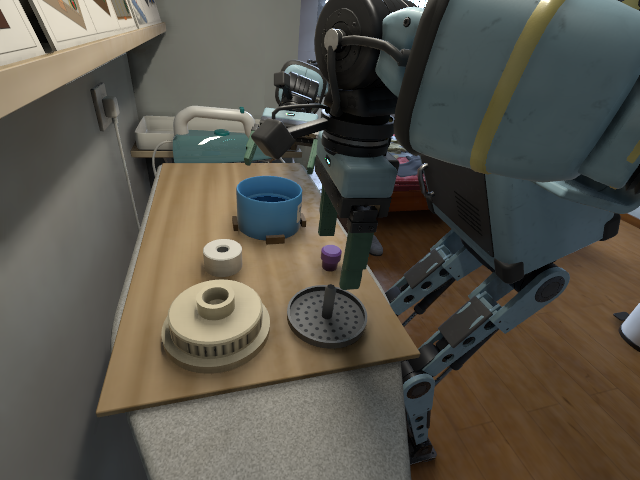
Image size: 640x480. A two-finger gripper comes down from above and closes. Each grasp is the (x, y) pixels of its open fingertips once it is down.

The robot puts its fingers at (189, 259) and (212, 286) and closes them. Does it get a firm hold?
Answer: No

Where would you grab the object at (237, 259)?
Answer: [[197, 264], [248, 261]]

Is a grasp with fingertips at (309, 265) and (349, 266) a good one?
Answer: Yes

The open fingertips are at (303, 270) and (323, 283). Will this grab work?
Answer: No

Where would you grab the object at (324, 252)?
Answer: [[312, 261], [346, 266]]

